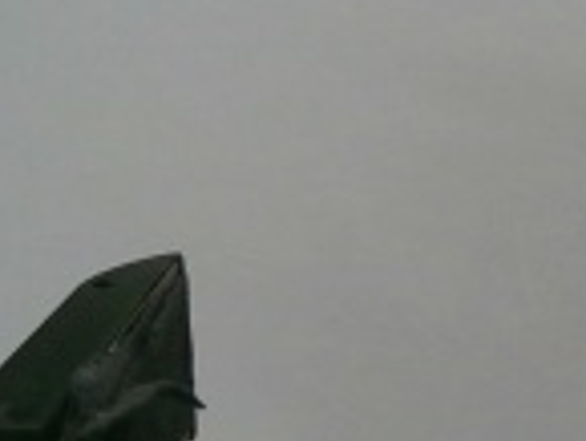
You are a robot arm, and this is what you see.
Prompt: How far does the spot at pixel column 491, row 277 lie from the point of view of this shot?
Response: 7.8 in

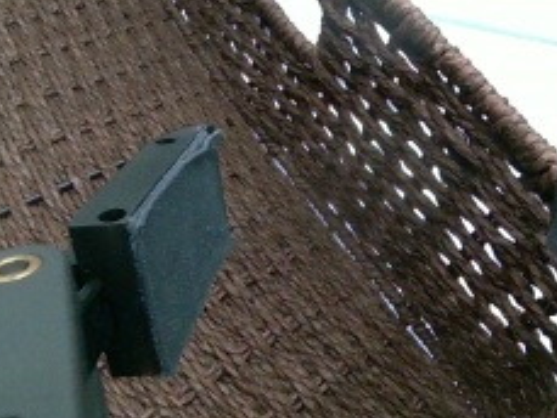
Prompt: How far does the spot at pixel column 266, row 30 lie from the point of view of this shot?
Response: 8.8 in

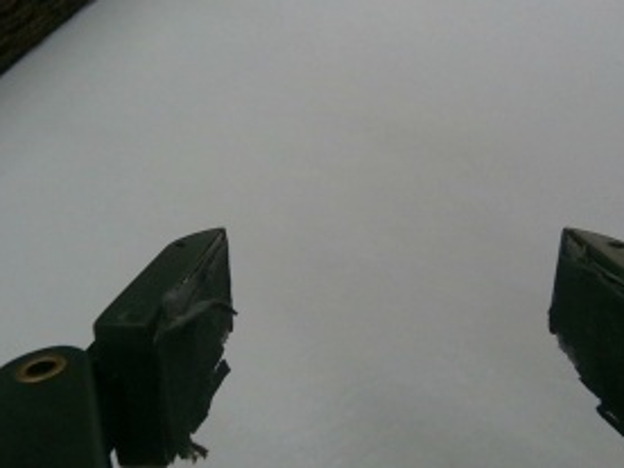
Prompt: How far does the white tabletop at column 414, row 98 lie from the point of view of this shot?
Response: 9.5 in

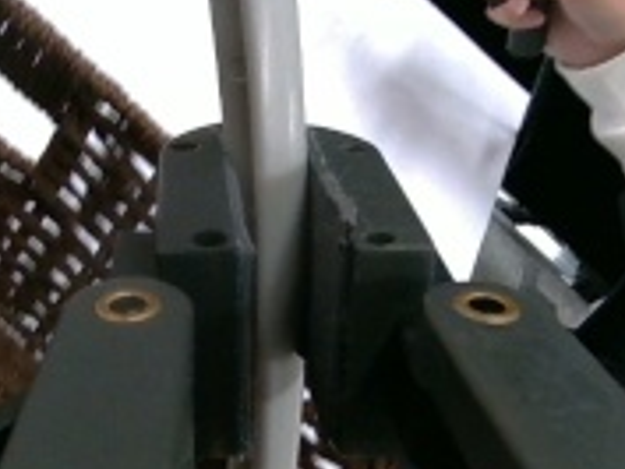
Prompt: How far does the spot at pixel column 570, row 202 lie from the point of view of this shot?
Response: 70.7 in

